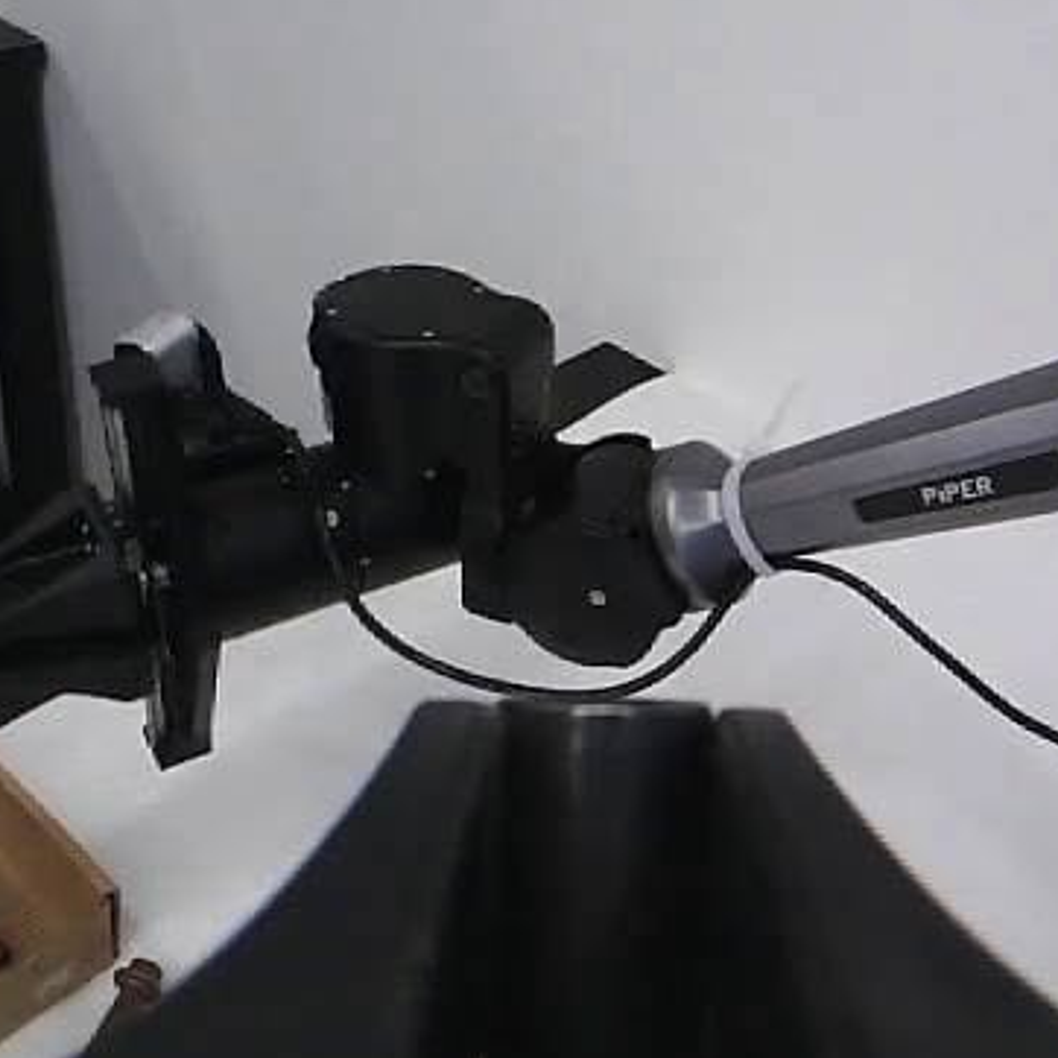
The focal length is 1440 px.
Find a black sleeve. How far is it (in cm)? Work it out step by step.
Pixel: (588, 963)
Endpoints: (493, 938), (706, 940)
Size in pixels = √((706 - 493)² + (940 - 938)²) = 213 px
True size ≈ 1.6 cm
Distance = focal length × true size / size in pixels = 1440 × 1.6 / 213 = 10.8 cm
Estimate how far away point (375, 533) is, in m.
0.49
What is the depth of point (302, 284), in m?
1.29
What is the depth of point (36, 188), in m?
1.51
